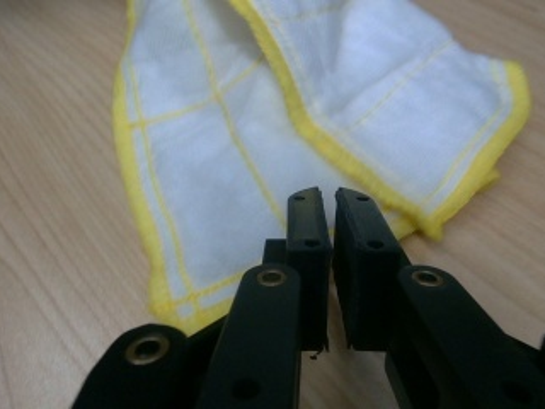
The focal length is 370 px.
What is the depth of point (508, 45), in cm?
19.1
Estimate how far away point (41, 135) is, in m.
0.154
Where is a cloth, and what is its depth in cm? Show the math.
Pixel: (212, 145)
Endpoints: (121, 166), (494, 166)
Apparent span = 494 − 121 = 373 px
Physical span ≈ 13.2 cm
Distance = focal length × physical span ÷ apparent span = 370 × 13.2 ÷ 373 = 13.1 cm
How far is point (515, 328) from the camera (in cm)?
11.3
